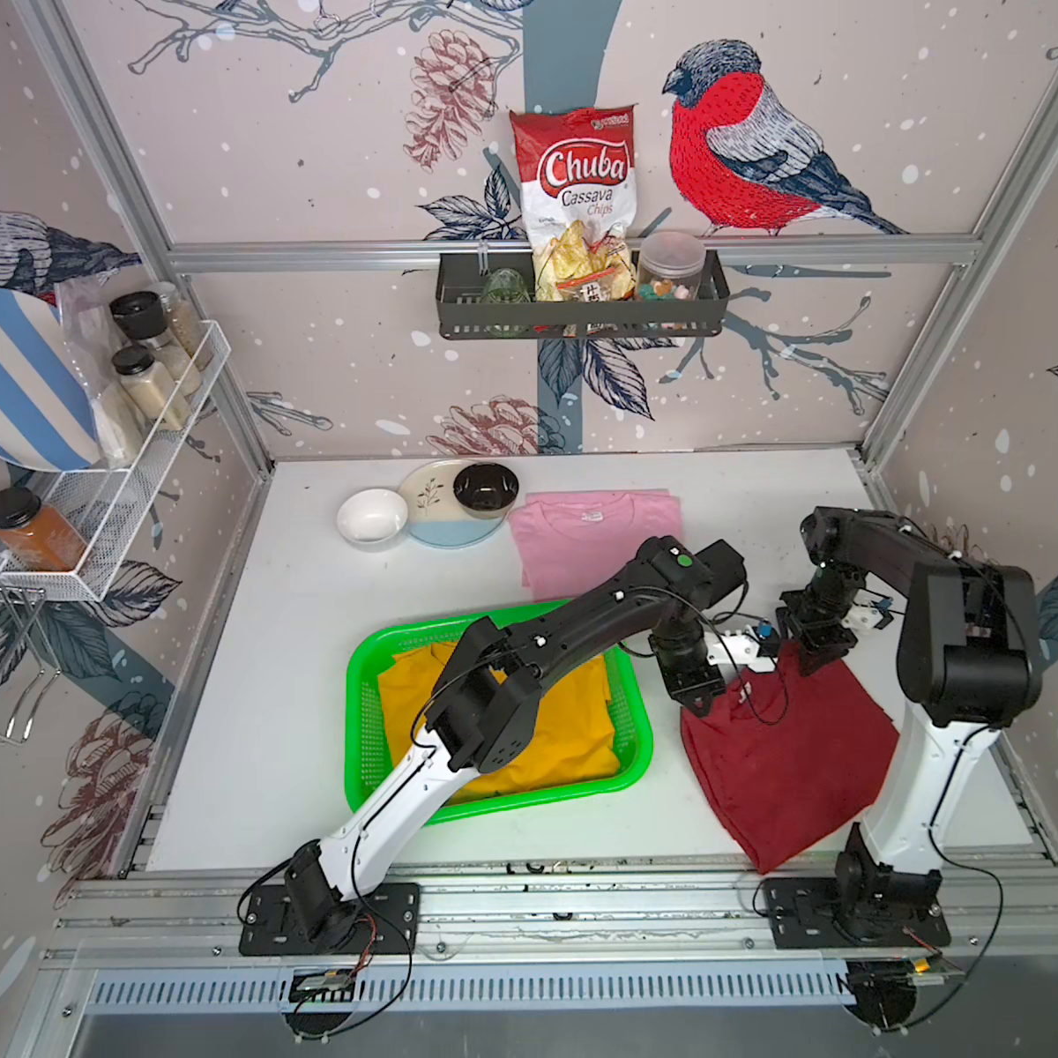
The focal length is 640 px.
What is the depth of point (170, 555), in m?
0.995
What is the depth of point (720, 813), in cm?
81.1
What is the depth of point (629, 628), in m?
0.635
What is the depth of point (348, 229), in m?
0.955
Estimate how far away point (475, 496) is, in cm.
113.2
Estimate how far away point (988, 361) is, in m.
0.989
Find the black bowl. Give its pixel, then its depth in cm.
(486, 488), 114.6 cm
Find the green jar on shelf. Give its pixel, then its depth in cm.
(506, 283), 92.0 cm
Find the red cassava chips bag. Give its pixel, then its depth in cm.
(577, 189), 80.8 cm
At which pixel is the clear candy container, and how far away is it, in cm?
(673, 262), 83.2 cm
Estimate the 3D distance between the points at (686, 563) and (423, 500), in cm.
61.0
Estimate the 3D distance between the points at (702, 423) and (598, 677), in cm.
58.9
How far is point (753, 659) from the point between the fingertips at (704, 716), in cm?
11.5
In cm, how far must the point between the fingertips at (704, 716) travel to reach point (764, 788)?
12.0
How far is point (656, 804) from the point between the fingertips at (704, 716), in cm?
12.8
